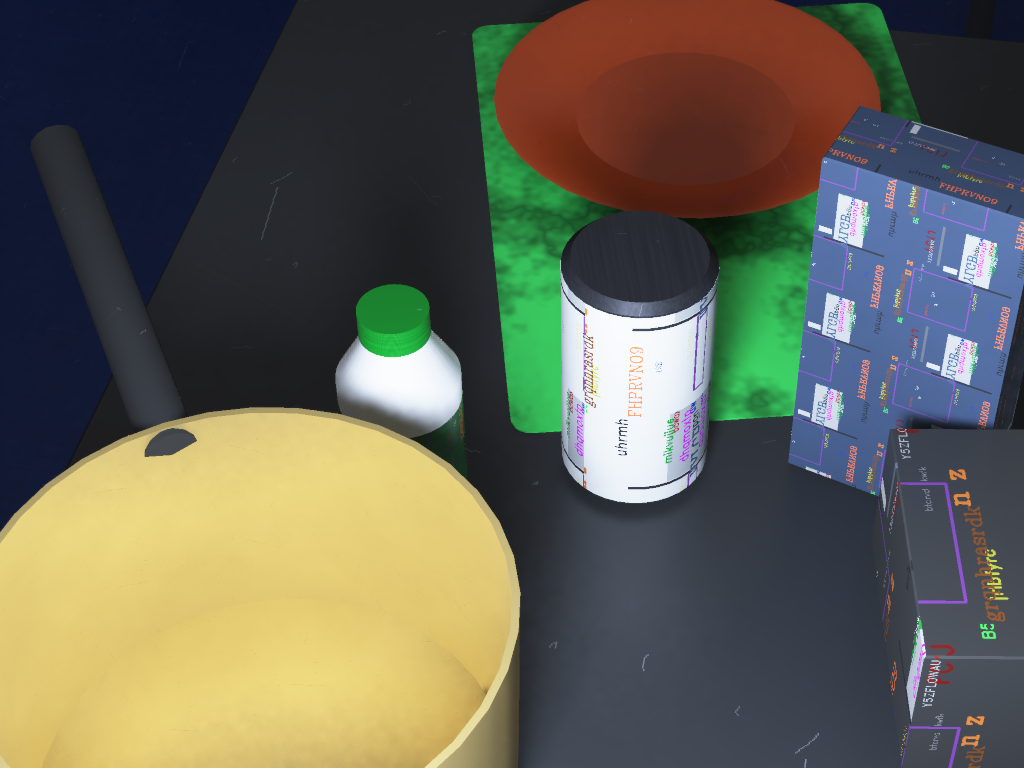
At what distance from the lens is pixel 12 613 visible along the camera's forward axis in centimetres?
75.1

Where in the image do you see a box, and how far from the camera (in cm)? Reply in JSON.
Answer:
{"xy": [908, 294], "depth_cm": 80.5}

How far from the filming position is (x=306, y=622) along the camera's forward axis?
0.843 meters

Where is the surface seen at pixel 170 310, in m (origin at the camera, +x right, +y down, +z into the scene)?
(-0.170, -0.037, 0.990)

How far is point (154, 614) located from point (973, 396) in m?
0.353

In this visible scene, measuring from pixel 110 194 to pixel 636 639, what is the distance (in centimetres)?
132.1

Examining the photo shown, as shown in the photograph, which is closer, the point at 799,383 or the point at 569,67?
the point at 799,383

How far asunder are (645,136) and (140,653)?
1.354 ft

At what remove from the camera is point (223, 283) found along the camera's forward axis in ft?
3.294

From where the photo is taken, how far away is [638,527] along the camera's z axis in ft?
2.895

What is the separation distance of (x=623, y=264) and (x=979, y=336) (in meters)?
0.147

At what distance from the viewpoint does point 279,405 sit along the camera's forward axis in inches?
37.06

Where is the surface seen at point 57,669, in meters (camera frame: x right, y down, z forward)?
(-0.182, 0.114, 0.795)

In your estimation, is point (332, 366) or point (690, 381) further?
point (332, 366)

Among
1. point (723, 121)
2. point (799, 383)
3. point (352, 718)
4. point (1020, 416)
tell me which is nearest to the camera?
point (352, 718)

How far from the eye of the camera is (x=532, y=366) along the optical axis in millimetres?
955

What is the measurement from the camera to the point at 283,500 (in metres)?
0.810

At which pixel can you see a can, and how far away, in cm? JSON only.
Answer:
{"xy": [637, 355], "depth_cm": 82.0}

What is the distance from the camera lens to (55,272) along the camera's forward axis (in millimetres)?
1954
